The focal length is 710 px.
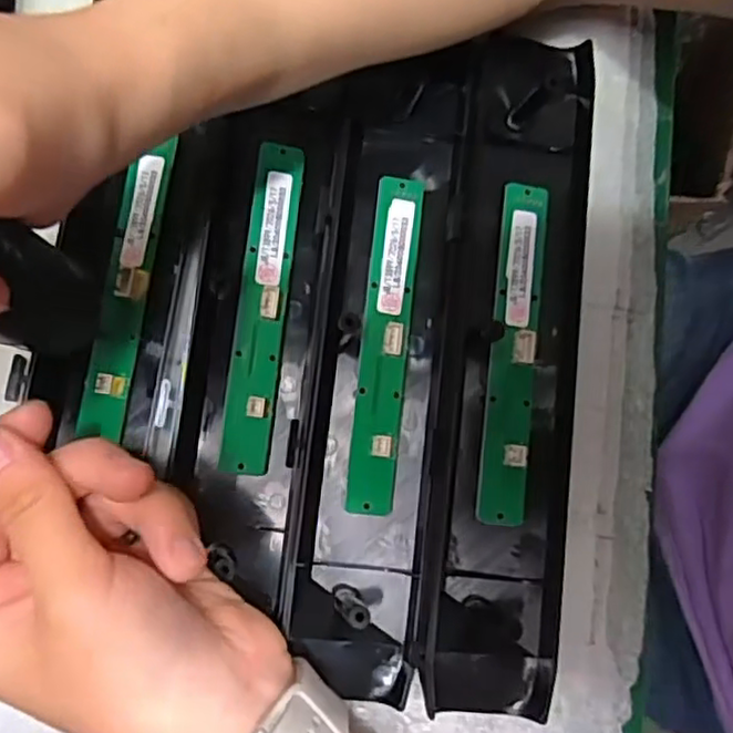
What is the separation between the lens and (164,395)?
11.76 inches

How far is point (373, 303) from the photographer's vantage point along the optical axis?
29.2 centimetres

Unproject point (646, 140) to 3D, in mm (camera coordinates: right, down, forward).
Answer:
(123, -100, 314)

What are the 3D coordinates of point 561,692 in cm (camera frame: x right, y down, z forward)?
(7.5, 12.6, 27.5)

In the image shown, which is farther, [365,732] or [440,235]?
[440,235]

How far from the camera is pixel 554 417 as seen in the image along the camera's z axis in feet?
0.936

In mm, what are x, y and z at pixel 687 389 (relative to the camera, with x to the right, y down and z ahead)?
(211, 15, 471)

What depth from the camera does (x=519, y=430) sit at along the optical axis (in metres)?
0.282

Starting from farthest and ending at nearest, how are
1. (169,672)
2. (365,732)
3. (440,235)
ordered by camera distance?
(440,235)
(365,732)
(169,672)

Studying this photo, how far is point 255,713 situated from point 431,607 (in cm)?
8.9

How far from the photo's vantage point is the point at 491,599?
0.276 metres

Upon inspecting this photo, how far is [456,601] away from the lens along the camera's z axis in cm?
27.4

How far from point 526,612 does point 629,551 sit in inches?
1.98

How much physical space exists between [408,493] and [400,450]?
1.7 centimetres

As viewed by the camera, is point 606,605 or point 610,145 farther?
point 610,145

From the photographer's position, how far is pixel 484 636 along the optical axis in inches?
10.69

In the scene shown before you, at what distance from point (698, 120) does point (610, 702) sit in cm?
79.3

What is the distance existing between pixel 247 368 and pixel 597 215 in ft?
0.533

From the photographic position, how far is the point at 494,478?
27.7cm

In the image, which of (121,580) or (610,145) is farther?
(610,145)

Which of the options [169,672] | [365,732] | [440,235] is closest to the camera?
[169,672]

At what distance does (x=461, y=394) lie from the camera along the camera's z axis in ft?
0.959

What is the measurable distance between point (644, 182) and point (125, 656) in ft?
0.888
